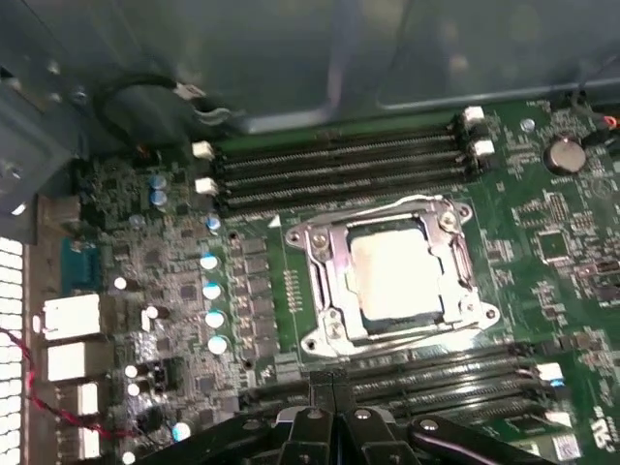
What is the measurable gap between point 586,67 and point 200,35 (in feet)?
0.67

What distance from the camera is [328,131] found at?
21.9cm

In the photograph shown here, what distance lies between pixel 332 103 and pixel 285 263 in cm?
8.9

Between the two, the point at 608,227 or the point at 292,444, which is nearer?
the point at 292,444

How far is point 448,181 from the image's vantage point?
0.698 feet

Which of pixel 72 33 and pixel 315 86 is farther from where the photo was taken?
pixel 315 86

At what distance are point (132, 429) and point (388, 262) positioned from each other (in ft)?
0.47

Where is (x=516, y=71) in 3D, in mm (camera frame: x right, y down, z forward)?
(111, -88, 202)

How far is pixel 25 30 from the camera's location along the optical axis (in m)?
0.13

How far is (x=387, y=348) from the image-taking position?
19.1 centimetres

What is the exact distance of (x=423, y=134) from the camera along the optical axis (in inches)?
8.60

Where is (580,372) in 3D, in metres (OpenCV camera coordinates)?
(0.139, 0.069, 0.193)

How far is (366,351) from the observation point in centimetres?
19.1

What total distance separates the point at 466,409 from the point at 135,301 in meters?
0.17

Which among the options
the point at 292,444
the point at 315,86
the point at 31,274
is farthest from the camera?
the point at 315,86

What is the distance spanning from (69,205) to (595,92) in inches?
11.96

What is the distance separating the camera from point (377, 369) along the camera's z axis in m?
0.19

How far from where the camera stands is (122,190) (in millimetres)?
208

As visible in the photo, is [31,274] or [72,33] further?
[31,274]

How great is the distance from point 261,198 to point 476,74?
130mm

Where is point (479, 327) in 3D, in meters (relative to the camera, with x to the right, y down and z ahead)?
(0.087, 0.047, 0.195)

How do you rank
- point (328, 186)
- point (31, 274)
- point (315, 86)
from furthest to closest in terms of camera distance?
1. point (328, 186)
2. point (315, 86)
3. point (31, 274)

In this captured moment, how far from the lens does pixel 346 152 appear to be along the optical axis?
0.22m
